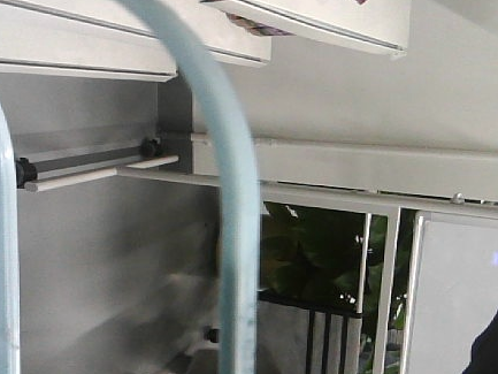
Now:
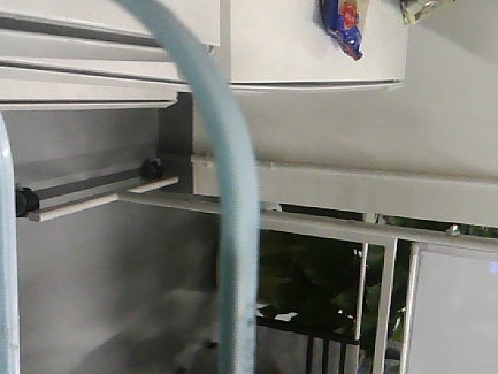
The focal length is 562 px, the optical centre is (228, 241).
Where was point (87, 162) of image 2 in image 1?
[86, 137]
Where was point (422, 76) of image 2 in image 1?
[425, 48]
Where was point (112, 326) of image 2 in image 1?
[110, 306]
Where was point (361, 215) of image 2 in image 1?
[364, 192]
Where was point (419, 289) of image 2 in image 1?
[423, 261]
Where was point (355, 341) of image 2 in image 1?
[358, 314]
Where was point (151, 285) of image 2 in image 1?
[150, 267]
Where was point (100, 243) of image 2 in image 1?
[99, 220]
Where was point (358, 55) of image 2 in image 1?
out of view
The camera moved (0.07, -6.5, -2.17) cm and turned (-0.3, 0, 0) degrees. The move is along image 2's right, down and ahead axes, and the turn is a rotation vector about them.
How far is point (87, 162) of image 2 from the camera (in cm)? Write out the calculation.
Same point in image 1: (86, 137)
Lens distortion: small
Corrected for the turn = (86, 137) rotated by (0.3, 0, 0) degrees = (86, 134)
Shift in y = 134 - 162 = -28 px
Pixels from centre = 134 - 241 = -107 px
Depth = (focal length * move down - pixels from centre * move ahead) / shift = (562 * (-6.5) - (-107) * (-2.17)) / (-28) = (-3653 - 232.19) / (-28) = -3885.19 / (-28) = 138.8 cm
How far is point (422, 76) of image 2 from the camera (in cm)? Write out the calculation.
Same point in image 1: (425, 48)
Lens distortion: small
Corrected for the turn = (425, 48) rotated by (0.3, 0, 0) degrees = (425, 45)
Shift in y = 45 - 76 = -31 px
Pixels from centre = 45 - 241 = -196 px
Depth = (focal length * move down - pixels from centre * move ahead) / shift = (562 * (-6.5) - (-196) * (-2.17)) / (-31) = (-3653 - 425.32) / (-31) = -4078.32 / (-31) = 131.6 cm
